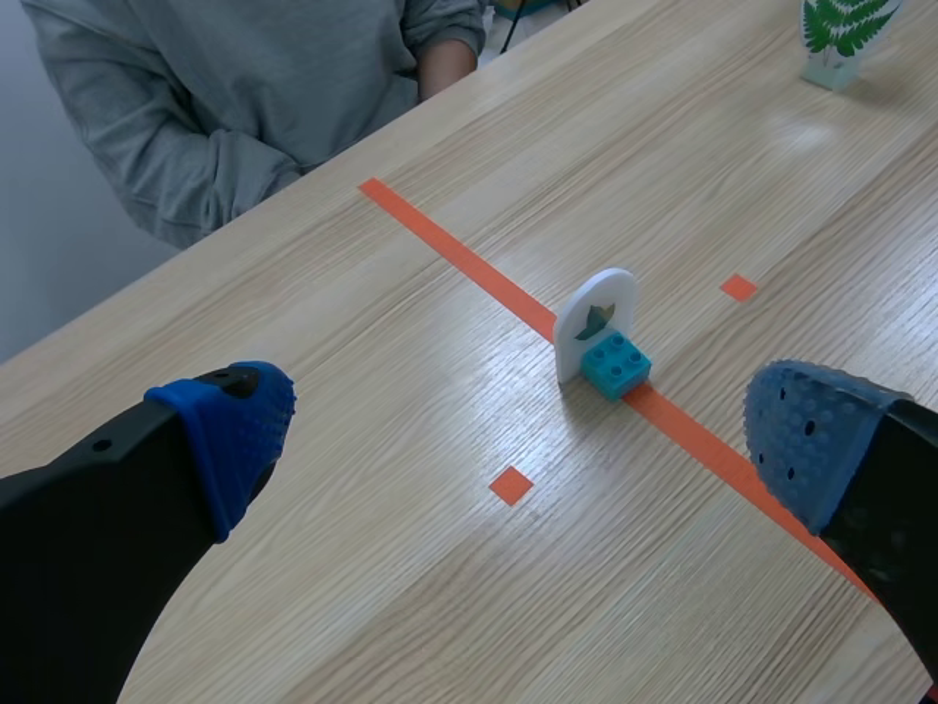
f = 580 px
Does the left half of the photo contain more or less of the teal toy brick at <613, 365> than the right half?
Answer: Less.
To slide the teal toy brick at <613, 365> toward the centre of the photo, which side of it should I push, left or right?
Answer: Right.
